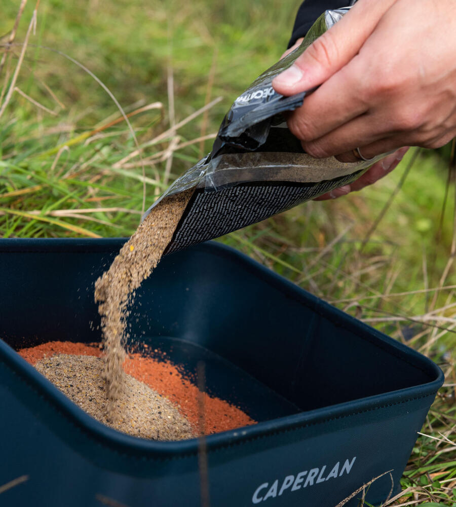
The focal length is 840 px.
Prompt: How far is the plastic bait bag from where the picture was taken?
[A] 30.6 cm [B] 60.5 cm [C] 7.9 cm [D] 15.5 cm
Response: B

